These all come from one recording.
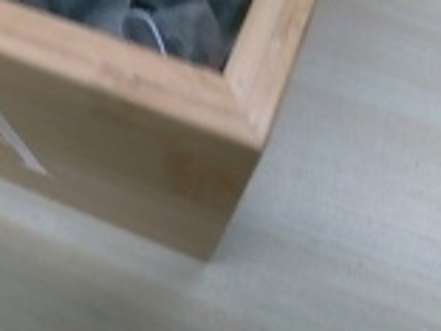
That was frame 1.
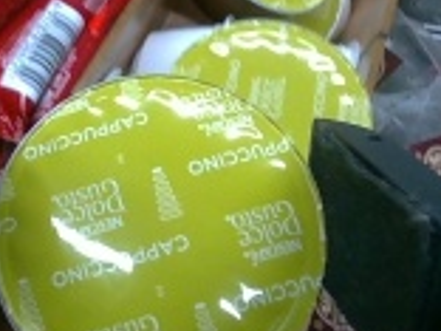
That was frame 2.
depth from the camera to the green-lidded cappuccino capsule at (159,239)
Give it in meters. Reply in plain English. The green-lidded cappuccino capsule at (159,239) sits about 0.081 m away.
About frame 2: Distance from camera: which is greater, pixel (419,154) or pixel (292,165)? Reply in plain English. Probably pixel (419,154).
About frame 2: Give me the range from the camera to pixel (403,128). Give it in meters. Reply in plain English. It's roughly 0.195 m from the lens.
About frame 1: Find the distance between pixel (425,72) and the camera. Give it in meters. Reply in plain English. 0.223 m or so.
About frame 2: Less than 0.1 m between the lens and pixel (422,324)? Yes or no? Yes
